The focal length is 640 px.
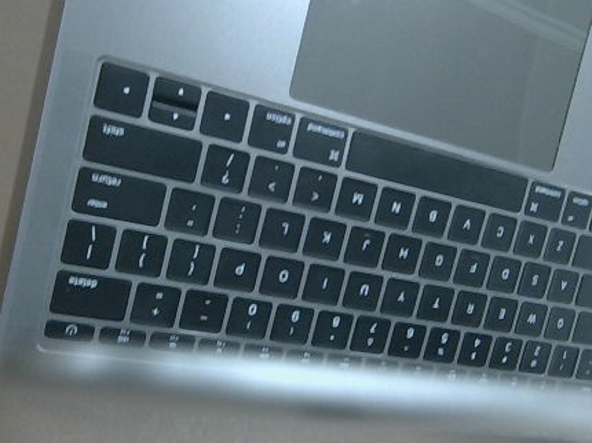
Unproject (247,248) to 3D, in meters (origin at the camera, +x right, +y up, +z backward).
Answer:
(-0.019, -0.010, -0.249)

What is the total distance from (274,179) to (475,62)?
4.05 inches

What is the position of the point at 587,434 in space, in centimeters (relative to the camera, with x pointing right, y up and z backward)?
(15.8, -11.5, -34.9)

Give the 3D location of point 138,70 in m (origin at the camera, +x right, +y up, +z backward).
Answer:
(-0.055, 0.053, -0.224)

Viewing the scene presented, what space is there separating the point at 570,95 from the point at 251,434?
0.687ft

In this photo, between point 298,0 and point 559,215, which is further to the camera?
point 559,215

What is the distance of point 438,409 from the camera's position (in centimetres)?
30.1

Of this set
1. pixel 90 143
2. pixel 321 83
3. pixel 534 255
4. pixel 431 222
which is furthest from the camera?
pixel 534 255

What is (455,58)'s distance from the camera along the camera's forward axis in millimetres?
271

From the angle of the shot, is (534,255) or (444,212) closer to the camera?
(444,212)

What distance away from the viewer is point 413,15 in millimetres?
261

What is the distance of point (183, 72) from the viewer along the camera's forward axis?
0.230m

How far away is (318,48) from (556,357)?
0.194 metres

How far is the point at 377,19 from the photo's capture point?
0.836 ft

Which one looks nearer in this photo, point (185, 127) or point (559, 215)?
point (185, 127)

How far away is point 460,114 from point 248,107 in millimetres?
95

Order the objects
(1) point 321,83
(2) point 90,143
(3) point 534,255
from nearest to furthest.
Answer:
(2) point 90,143, (1) point 321,83, (3) point 534,255

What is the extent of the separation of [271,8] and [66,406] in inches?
6.60

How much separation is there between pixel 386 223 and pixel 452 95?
61 millimetres

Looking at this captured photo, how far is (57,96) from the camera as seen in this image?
0.216 meters

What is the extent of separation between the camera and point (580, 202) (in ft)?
1.013

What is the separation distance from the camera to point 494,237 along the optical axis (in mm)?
293

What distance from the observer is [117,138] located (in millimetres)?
225
